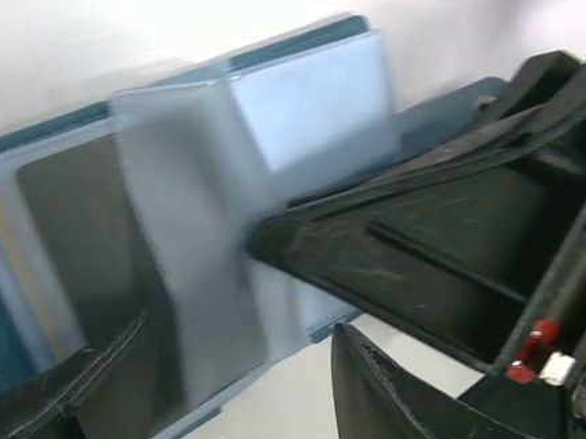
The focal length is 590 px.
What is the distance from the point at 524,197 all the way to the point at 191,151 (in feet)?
0.314

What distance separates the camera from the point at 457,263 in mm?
170

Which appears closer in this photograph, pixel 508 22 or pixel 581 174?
pixel 581 174

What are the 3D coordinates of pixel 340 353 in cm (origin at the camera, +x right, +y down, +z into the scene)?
(1.0, 3.0, 12.7)

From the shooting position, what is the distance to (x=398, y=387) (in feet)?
0.315

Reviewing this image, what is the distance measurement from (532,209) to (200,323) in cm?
10.3

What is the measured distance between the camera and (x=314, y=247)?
0.559 ft

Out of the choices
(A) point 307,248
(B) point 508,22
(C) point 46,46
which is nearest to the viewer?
(C) point 46,46

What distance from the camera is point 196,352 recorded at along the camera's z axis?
0.178 m

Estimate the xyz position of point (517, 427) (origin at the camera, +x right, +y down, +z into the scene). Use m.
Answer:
(0.123, 0.115, 0.319)

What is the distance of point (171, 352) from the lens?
17.4 cm

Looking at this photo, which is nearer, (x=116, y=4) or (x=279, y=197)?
(x=116, y=4)

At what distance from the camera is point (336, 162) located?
0.656 feet

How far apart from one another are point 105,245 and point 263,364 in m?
0.072

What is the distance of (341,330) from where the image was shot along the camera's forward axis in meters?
0.136

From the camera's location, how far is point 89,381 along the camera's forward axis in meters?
0.096

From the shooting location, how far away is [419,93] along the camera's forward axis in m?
0.240

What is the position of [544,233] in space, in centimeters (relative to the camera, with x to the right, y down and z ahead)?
(7.2, 0.4, 17.2)

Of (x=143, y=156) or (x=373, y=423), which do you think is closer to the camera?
(x=373, y=423)

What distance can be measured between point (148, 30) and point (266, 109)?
0.041 meters

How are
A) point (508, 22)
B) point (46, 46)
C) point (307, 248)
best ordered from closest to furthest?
point (46, 46), point (307, 248), point (508, 22)

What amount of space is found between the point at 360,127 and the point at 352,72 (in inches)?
0.73

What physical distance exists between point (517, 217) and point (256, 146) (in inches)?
3.11
